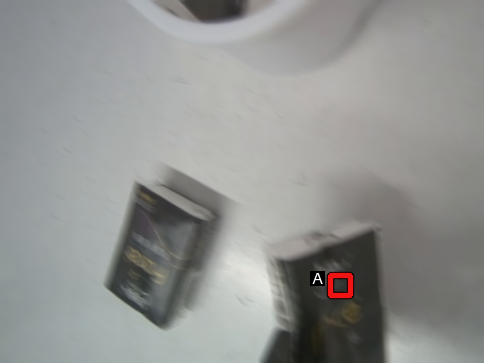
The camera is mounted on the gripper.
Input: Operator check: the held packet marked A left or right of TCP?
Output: right
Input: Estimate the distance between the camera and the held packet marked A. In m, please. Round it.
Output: 0.09
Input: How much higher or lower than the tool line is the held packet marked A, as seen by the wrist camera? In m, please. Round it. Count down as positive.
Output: -0.02
